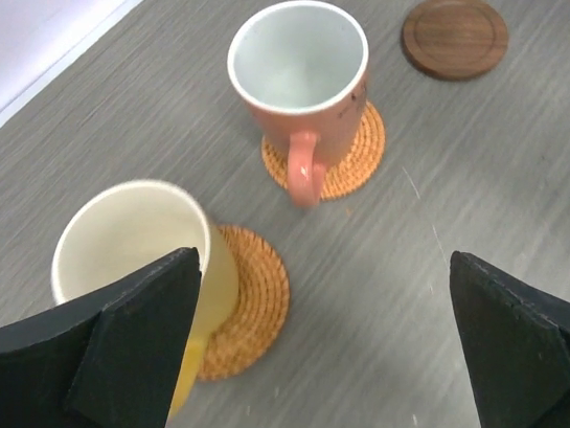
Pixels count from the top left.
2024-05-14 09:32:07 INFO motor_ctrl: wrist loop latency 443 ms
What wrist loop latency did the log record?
443 ms
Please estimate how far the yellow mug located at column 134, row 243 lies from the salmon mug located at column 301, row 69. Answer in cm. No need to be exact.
16 centimetres
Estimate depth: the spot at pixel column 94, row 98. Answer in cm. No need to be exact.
42 centimetres
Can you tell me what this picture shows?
Two black gripper fingers reach over a grey surface with a pink mug and a pale yellow mug on woven coasters, and a round dark brown wooden piece near the top right.
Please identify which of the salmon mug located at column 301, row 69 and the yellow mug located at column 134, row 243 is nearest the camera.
the yellow mug
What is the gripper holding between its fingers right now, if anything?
Nothing, the fingers are apart
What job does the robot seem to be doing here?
Apparently setting mugs on coasters
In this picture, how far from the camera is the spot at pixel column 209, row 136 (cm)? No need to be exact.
38 centimetres
